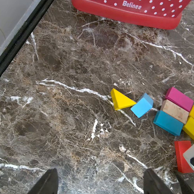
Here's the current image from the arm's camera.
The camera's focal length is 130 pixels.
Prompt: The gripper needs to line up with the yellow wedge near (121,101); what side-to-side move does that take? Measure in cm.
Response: right 4.6 centimetres

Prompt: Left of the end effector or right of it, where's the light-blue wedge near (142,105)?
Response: right

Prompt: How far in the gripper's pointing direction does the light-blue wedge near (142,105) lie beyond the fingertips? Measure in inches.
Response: about 7.4 inches

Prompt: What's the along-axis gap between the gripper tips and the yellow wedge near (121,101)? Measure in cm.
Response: about 17.9 centimetres

